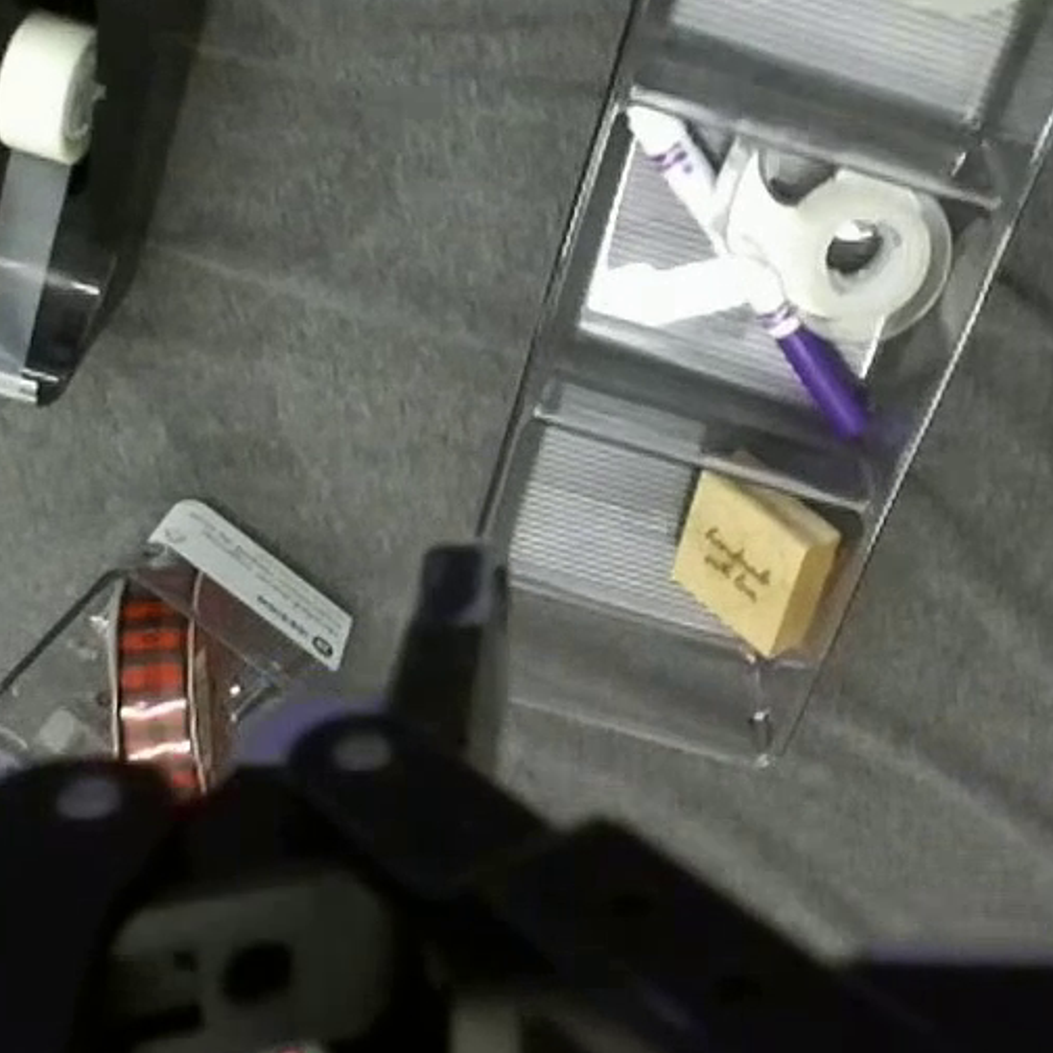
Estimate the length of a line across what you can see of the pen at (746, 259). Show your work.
Physical span ≈ 13.6 cm
Endpoints: (642, 107), (864, 431)
Apparent span = sqrt((864 - 642)^2 + (431 - 107)^2) = 393 px
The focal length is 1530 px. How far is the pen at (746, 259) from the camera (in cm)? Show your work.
Distance = focal length * physical span / apparent span = 1530 * 13.6 / 393 = 52.9 cm
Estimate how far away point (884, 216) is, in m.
0.495
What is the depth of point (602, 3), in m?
0.489
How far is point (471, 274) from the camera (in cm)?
53.7
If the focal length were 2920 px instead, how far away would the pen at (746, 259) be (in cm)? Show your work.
Distance = focal length * physical span / apparent span = 2920 * 13.6 / 393 = 101.0 cm
